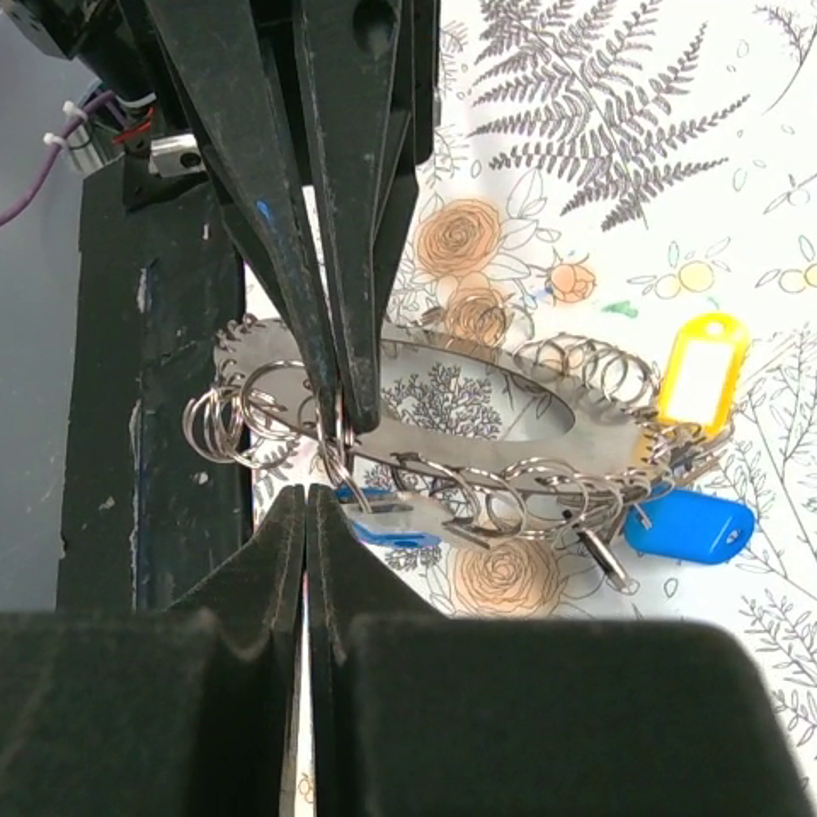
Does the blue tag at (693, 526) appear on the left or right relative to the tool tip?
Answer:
Right.
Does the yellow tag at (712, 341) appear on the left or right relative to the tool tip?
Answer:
Right.
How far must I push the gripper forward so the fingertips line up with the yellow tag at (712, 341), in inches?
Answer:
3.5 in.
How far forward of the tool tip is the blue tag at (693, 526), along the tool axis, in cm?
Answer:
2.4 cm.
